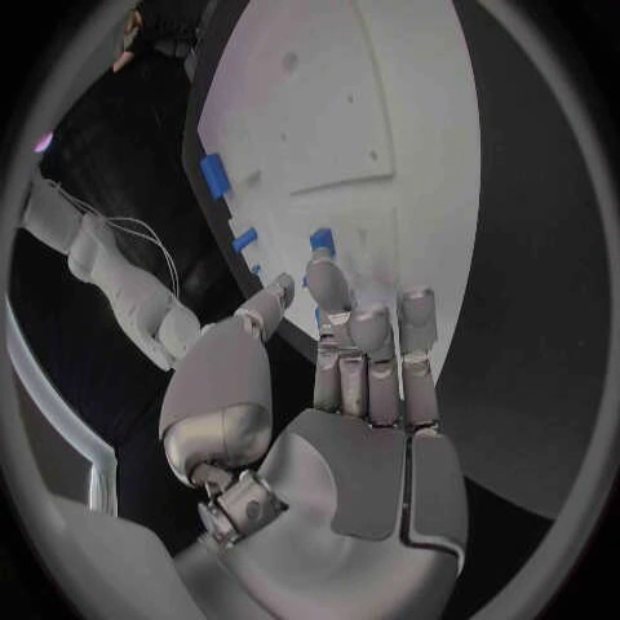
1. depth of the peg at (322, 240)
Roughly 5.3 inches.
2. Point (367, 288) is how far from the camera?
Roughly 6.1 inches.
3. Tell which is farther away: point (355, 163) or point (295, 221).
Point (295, 221).
4. How far off is point (289, 217) from whoever took this picture?
Roughly 7.1 inches.
5. What's the z-distance of point (448, 286) from the camera?
Roughly 3.9 inches.
6. Find the depth of point (222, 175).
Roughly 8.7 inches.
